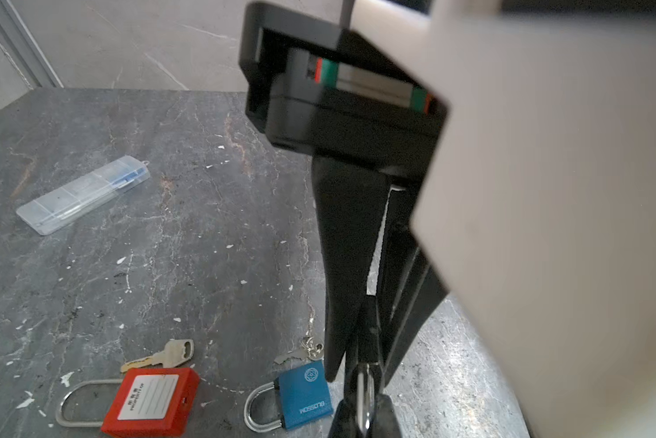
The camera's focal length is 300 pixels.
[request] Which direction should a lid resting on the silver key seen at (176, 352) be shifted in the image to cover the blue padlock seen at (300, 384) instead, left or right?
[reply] Right
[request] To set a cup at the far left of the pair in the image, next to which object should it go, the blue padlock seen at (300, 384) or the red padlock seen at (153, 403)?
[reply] The red padlock
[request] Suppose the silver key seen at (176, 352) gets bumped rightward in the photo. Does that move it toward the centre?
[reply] Yes
